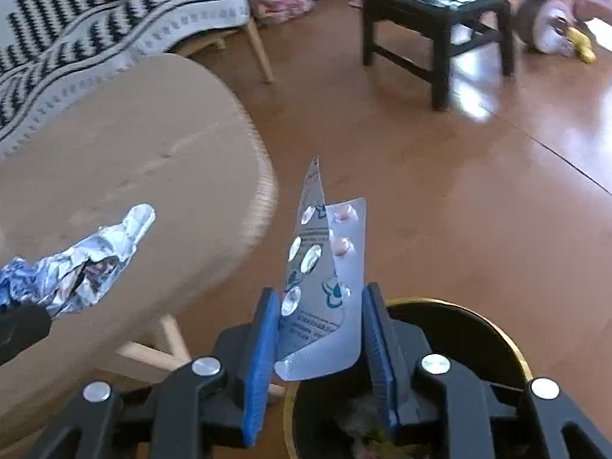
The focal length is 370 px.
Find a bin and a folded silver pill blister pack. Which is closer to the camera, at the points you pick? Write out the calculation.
Bin: at (520, 365), depth ≈ 29.1 cm
Folded silver pill blister pack: at (321, 294), depth ≈ 11.3 cm
Comparison: 11.3 < 29.1
Answer: folded silver pill blister pack
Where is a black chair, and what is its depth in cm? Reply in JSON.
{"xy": [437, 16], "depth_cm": 79.7}
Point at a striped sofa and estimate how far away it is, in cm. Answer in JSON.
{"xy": [82, 16], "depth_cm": 109.7}
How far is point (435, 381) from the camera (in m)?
0.07
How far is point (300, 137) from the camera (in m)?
1.02
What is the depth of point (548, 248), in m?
0.62
